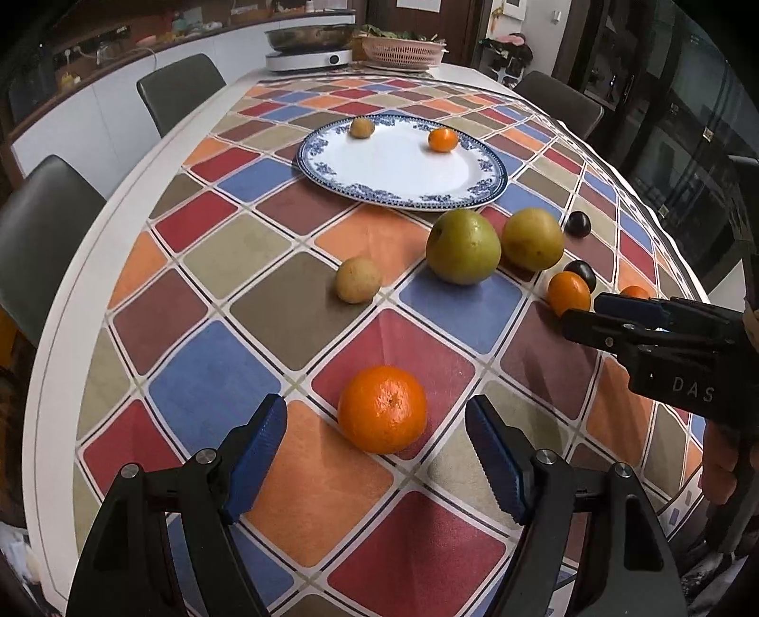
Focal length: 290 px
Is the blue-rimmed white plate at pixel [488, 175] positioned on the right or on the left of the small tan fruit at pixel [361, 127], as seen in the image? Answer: Right
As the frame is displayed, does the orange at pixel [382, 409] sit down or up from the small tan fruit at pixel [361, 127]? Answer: Down
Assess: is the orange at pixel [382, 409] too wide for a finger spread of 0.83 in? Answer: Yes
